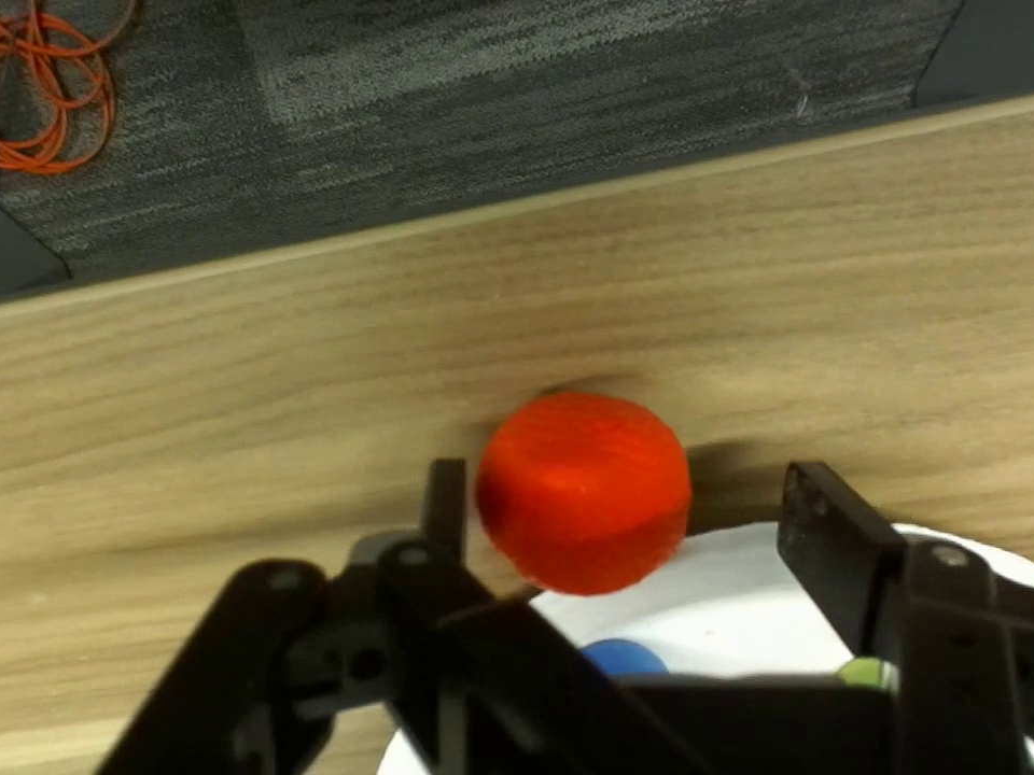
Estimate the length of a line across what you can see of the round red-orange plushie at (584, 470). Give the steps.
Real size: about 4.2 cm
Edges: (577, 594), (589, 391)
Size in pixels = sqrt((589 - 577)^2 + (594 - 391)^2) = 203 px
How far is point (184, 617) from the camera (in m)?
0.211
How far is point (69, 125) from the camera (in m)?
1.267
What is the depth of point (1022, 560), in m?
0.188
